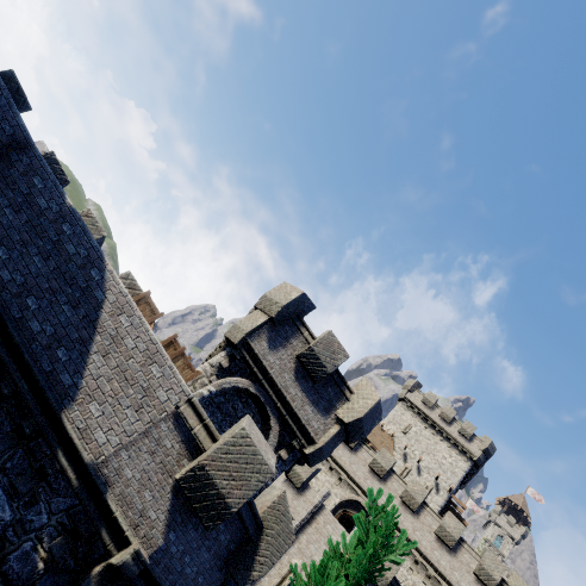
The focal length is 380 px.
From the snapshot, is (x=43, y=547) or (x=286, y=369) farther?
(x=286, y=369)

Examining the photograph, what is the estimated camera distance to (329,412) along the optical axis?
15.4m

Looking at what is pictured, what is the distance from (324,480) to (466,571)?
10.7 metres

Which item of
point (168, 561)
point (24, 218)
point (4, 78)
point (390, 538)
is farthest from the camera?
point (4, 78)

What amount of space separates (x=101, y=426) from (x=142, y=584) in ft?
11.6

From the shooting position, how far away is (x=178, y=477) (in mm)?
8938

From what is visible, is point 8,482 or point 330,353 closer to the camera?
point 8,482

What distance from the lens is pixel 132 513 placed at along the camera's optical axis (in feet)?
28.9

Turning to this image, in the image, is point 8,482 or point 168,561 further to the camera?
point 168,561

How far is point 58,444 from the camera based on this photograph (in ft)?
28.8

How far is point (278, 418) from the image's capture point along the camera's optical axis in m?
15.2

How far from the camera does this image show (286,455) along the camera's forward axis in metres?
14.7

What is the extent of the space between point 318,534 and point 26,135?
84.8ft

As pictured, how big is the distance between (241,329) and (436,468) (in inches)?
1484

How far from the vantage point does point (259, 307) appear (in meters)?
16.1

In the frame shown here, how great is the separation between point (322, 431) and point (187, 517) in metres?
6.89

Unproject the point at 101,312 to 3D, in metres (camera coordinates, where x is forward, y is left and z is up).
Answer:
(9.77, 4.81, -0.46)

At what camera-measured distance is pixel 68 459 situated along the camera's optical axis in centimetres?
879

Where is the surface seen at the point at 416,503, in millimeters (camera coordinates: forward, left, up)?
(29194, -9056, -15264)

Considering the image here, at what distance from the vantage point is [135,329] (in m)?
9.93

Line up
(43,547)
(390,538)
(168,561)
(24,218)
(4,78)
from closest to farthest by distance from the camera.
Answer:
(390,538) → (43,547) → (168,561) → (24,218) → (4,78)

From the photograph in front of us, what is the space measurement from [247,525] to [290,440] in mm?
4789

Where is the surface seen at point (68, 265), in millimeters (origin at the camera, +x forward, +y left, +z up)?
(9850, 5747, 749)
